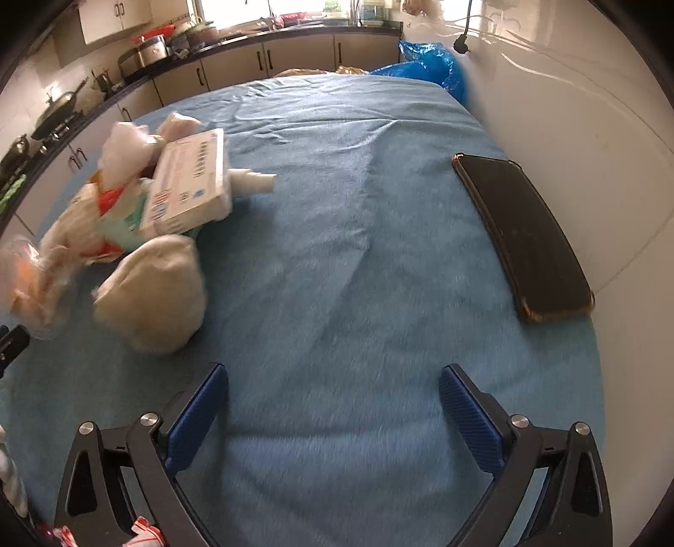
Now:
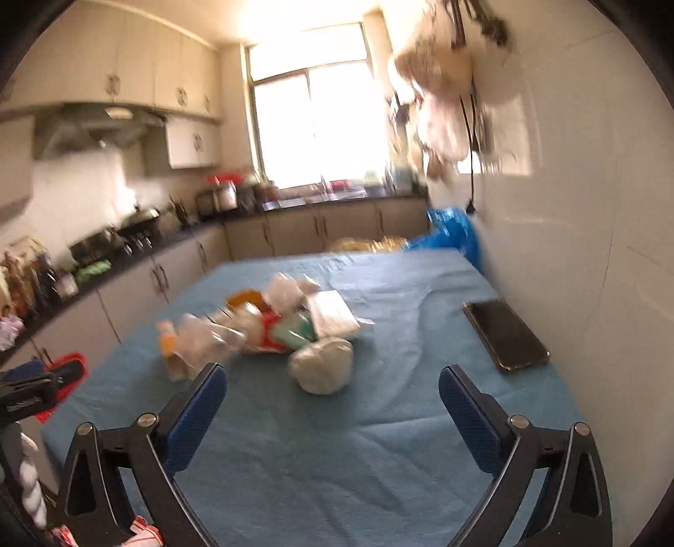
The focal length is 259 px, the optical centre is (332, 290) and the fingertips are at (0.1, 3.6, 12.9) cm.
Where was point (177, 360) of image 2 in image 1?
[22, 304]
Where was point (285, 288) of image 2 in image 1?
[116, 145]
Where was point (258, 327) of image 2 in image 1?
[89, 223]
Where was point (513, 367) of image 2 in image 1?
[543, 316]
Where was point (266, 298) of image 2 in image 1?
[100, 170]
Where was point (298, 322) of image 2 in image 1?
[139, 202]
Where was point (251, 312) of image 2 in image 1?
[82, 200]
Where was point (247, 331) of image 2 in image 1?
[71, 237]
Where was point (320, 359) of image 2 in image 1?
[121, 298]
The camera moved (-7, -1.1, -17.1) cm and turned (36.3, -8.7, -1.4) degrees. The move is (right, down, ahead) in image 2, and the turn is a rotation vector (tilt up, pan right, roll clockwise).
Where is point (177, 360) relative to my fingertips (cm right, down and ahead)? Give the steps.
Same point in image 1: (22, 304)
Lens distortion: too large to triangulate
Depth ≈ 28.5 cm
Right of the camera ≈ -20.2 cm
Down from the camera ≈ 9.2 cm
From the fingertips = (right, down, depth) - fingertips = (-20.2, 9.2, 28.5) - (0.1, 3.6, 12.9) = (-20.3, 5.6, 15.6) cm
Between the fingers? no
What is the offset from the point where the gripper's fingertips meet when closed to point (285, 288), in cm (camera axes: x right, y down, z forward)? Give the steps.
Same point in image 1: (116, 145)
Lens distortion: too large to triangulate
Depth ≈ 35.3 cm
Right of the camera = (x - centre x) * depth / focal length = (285 - 332) * 35.3 / 259 = -6.4 cm
Down from the camera = (y - centre y) * depth / focal length = (288 - 290) * 35.3 / 259 = -0.3 cm
From the fingertips = (right, down, depth) - fingertips = (-6.4, -0.3, 35.3) - (0.1, 3.6, 12.9) = (-6.5, -3.9, 22.4) cm
Between the fingers? no
